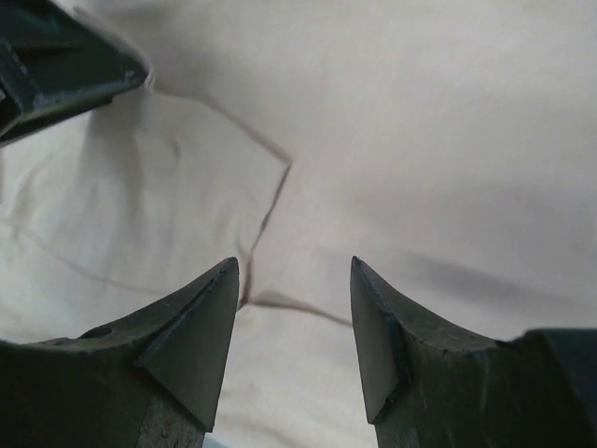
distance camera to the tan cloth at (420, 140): 8.2 inches
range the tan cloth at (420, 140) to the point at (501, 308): 4.2 inches
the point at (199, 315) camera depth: 3.8 inches
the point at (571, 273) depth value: 7.7 inches
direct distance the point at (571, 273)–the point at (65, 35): 11.2 inches
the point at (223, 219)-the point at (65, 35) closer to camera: the point at (65, 35)
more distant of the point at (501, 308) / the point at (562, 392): the point at (501, 308)
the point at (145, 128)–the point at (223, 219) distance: 3.4 inches
